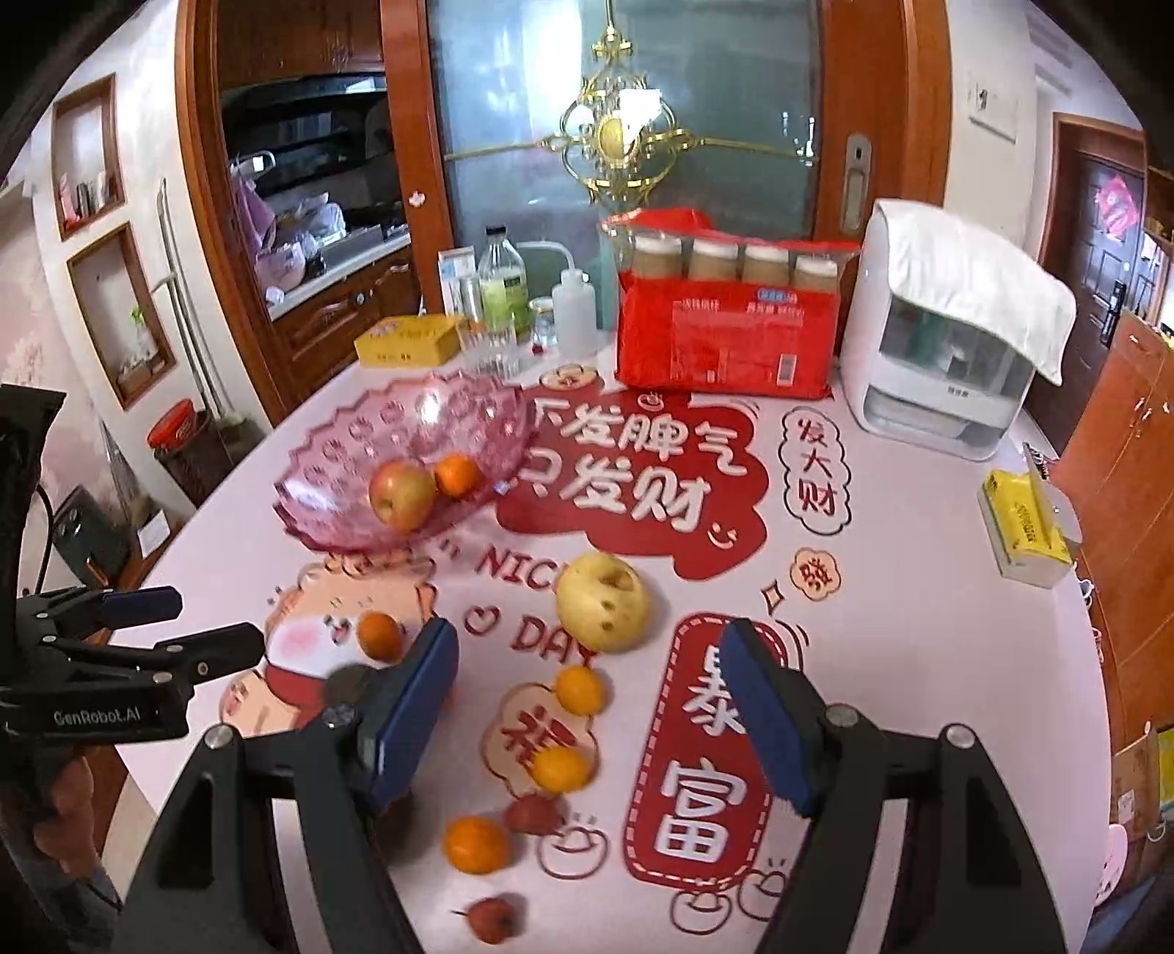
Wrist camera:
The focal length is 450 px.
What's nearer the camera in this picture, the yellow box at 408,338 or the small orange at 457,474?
the small orange
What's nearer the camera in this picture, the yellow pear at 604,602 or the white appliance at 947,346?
the yellow pear
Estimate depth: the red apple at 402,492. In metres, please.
0.378 metres
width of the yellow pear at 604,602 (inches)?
3.0 inches
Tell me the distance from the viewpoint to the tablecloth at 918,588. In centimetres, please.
33.6 centimetres
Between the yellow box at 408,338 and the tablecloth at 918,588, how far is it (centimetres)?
75.5 centimetres
